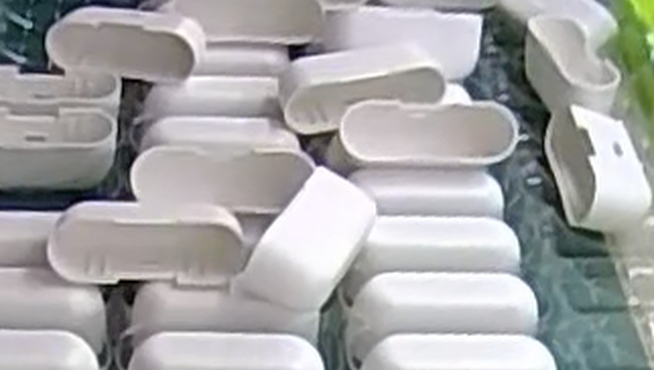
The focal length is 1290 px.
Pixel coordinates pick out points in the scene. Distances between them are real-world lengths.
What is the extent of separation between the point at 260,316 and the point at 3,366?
87 mm

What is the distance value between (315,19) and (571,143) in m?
0.119

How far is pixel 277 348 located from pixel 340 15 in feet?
0.640

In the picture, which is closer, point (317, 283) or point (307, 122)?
point (317, 283)

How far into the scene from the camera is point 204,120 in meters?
0.511

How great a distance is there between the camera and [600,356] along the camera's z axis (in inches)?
17.95

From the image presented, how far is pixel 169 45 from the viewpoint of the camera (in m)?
0.525

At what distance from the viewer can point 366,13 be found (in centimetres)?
56.4

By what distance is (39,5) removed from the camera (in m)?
0.611

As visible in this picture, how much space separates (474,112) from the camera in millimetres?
488

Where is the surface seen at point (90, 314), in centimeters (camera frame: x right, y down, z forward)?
(-7.9, 4.3, 42.5)

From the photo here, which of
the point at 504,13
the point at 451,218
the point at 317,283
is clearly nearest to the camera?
the point at 317,283

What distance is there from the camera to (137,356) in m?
0.408

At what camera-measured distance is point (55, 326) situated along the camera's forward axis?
0.415 meters

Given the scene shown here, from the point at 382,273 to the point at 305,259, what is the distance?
0.123 feet

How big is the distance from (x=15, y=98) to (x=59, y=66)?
28 mm

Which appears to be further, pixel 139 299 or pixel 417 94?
pixel 417 94

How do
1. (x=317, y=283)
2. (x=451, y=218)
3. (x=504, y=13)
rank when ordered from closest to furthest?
(x=317, y=283) → (x=451, y=218) → (x=504, y=13)

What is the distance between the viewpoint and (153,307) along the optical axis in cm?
42.7

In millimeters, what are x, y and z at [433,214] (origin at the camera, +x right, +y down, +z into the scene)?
(39, 11, 478)

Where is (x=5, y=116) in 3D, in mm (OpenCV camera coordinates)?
(-126, -27, 498)

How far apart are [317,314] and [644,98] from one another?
208mm
